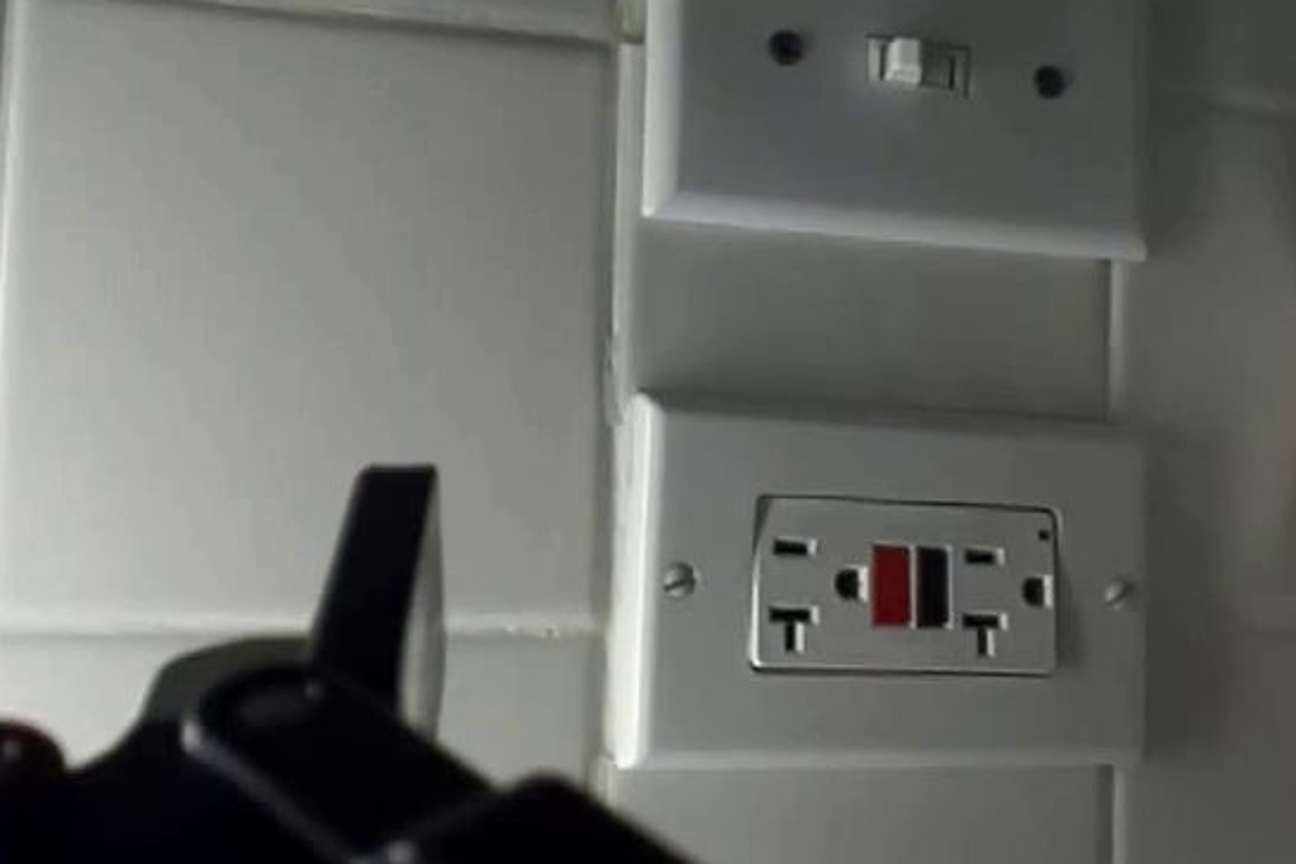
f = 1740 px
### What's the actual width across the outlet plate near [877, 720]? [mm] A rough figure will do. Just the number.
66

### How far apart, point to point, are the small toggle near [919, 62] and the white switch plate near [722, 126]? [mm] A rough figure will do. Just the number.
46

